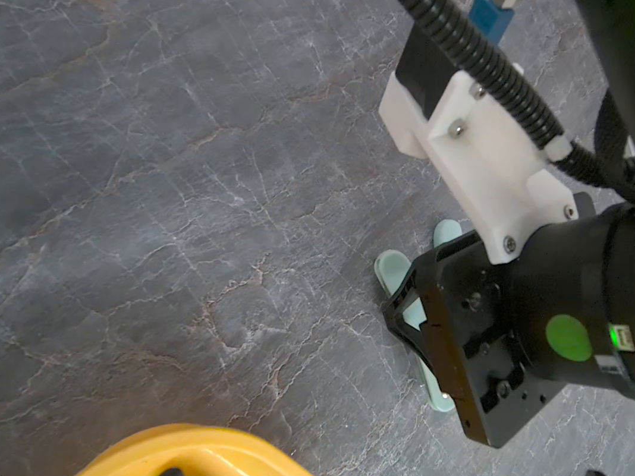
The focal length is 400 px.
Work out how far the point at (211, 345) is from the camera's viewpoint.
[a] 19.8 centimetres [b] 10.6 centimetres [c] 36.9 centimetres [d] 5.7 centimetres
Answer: a
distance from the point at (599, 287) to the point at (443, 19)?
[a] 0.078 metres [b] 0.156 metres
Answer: a
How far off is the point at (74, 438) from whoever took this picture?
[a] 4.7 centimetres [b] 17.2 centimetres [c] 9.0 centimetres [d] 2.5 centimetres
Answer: b
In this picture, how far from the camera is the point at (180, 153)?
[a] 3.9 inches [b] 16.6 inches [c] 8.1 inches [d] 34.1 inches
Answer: c
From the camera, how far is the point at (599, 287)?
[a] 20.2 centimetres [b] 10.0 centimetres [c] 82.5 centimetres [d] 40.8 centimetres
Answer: b
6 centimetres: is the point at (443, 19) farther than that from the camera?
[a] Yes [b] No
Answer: a
